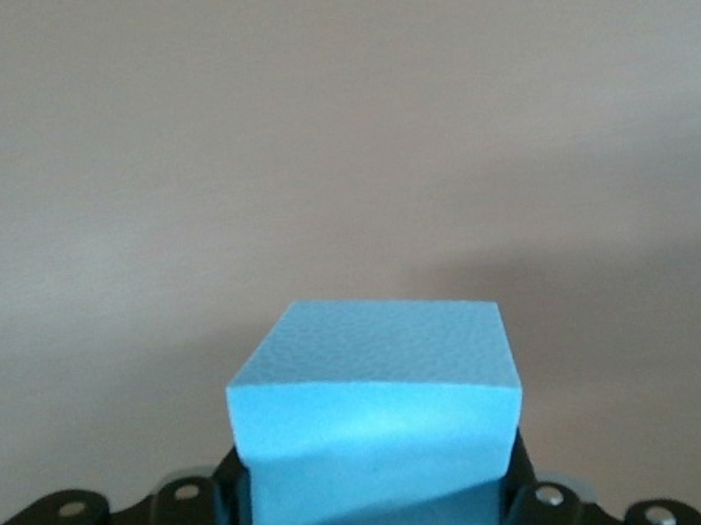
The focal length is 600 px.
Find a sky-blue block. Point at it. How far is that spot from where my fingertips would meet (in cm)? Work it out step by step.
Where the fingertips would meet: pixel (385, 463), depth ≈ 16.4 cm
Sky-blue block: pixel (375, 408), depth ≈ 12.5 cm
Ahead = object depth − fingertip depth = 12.5 − 16.4 = -3.9 cm
Right of the fingertips ≈ 0.0 cm
Down from the fingertips ≈ -2.6 cm
Total distance = √(ahead² + right² + down²) = √((-3.9)² + 0.0² + (-2.6)²) = 4.7 cm
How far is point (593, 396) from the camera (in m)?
0.274
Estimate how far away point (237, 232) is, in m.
0.268
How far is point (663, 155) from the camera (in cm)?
27.3
